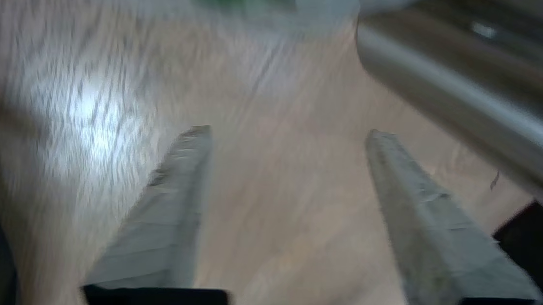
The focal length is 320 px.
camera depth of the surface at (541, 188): 0.28m
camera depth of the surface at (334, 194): 0.68m
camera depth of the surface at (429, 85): 0.36m
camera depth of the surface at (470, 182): 0.87m
